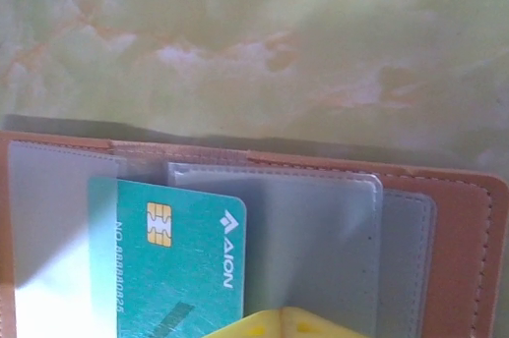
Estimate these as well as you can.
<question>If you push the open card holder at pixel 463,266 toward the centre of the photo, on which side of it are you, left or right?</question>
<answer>Right</answer>
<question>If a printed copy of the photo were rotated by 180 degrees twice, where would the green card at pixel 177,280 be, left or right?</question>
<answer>Left</answer>
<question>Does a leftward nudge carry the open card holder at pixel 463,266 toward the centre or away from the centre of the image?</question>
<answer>Toward the centre</answer>
